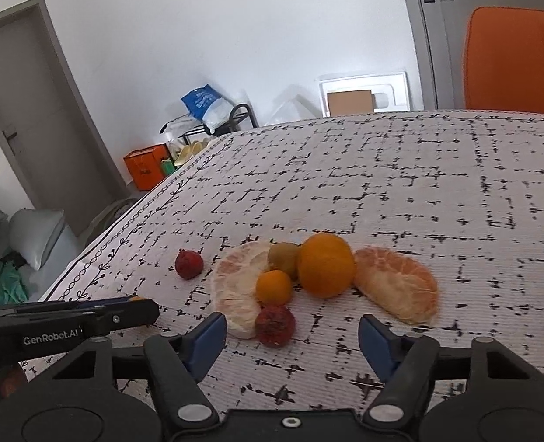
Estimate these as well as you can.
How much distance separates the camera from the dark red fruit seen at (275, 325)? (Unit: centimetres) 18.4 centimetres from the camera.
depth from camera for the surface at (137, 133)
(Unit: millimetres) Somewhere near 2449 millimetres.
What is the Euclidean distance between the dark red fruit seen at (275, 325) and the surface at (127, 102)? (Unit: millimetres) Approximately 2599 millimetres.
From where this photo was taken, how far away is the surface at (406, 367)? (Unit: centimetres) Around 7.0 centimetres.
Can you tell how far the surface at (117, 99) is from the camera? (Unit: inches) About 90.6 inches.
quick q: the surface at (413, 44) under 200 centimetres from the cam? Yes
